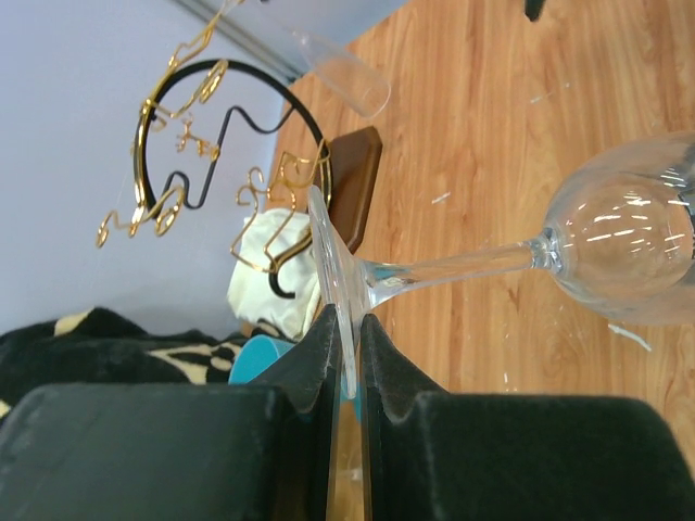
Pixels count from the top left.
(1) quick check: the point at (x=89, y=433) or the point at (x=182, y=94) closer to cam?
(A) the point at (x=182, y=94)
(B) the point at (x=89, y=433)
Solution: (B)
(2) What distance separates the point at (x=236, y=166) from the camera?
(A) 348.8cm
(B) 712.9cm
(C) 170.6cm
(D) 83.5cm
Solution: (D)
(3) Need depth of the point at (x=477, y=230) from the camera.
(A) 361.3cm
(B) 180.5cm
(C) 45.1cm
(D) 90.2cm
Solution: (C)
(4) Depth to the point at (x=481, y=267), please.
(A) 6.6cm
(B) 14.1cm
Solution: (B)
(5) Please report the distance between the lens and the point at (x=22, y=274).
(A) 57.3cm
(B) 26.1cm
(C) 125.4cm
Solution: (A)
(6) What's the camera depth reading for the point at (x=433, y=49)?
(A) 59.1cm
(B) 97.1cm
(C) 35.9cm
(D) 21.9cm
Solution: (A)
